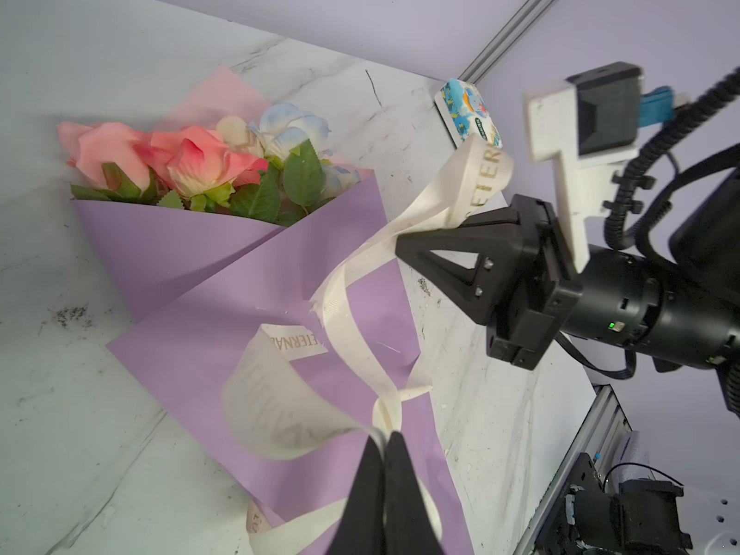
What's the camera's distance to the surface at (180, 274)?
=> 0.249 m
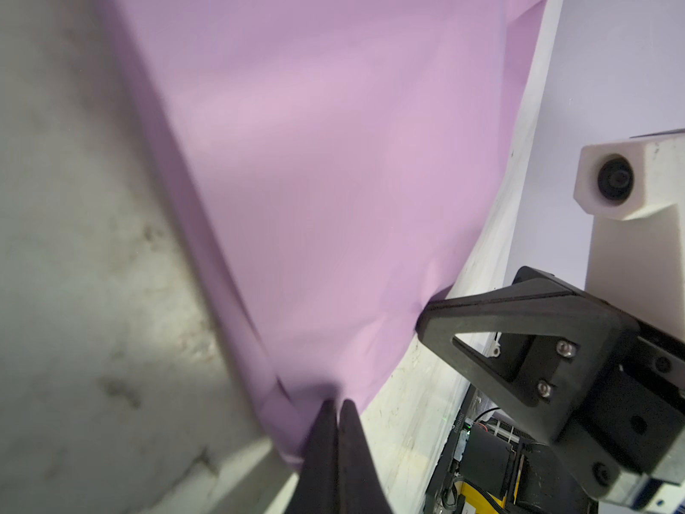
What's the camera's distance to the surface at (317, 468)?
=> 0.067 m
